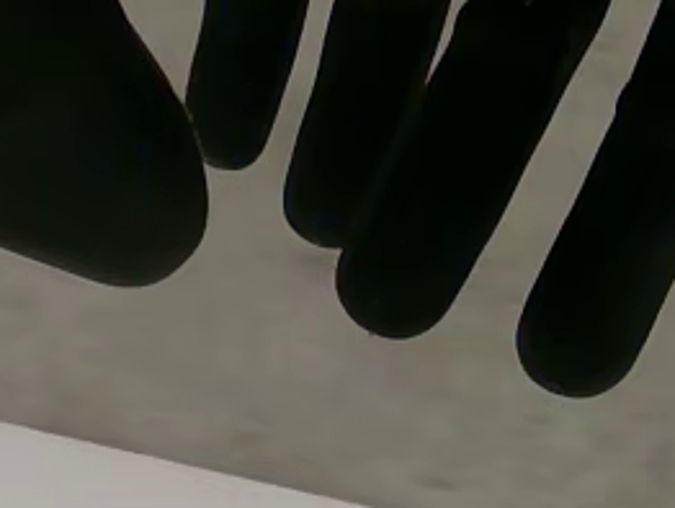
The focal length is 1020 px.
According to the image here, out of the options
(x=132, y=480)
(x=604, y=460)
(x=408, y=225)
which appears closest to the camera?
(x=408, y=225)

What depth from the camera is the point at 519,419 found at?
485mm

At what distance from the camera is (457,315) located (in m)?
0.479

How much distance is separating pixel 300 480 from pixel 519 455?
0.347 ft

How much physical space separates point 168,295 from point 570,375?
352 millimetres

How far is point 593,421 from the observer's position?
48.9cm

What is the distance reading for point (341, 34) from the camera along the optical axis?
141 mm

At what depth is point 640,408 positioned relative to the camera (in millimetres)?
491

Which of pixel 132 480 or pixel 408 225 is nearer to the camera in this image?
pixel 408 225

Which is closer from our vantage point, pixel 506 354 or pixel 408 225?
pixel 408 225

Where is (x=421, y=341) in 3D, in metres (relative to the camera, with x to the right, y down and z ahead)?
(0.039, 0.042, 0.478)

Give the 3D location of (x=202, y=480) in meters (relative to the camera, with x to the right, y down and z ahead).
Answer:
(-0.060, 0.101, 0.442)

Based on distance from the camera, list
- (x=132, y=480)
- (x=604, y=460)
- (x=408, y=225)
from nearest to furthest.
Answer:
(x=408, y=225) → (x=132, y=480) → (x=604, y=460)

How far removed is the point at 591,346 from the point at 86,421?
373 mm

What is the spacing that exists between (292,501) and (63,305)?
0.138 meters

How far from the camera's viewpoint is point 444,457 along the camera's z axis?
48.2 centimetres

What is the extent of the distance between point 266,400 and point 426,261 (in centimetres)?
35.1

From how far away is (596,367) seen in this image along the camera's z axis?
0.416 ft

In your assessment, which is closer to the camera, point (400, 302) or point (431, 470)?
point (400, 302)

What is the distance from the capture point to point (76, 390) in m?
0.461

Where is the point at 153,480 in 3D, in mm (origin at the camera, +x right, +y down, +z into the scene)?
(-78, 96, 421)

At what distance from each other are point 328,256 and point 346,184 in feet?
1.070

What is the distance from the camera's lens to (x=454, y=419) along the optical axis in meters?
0.482
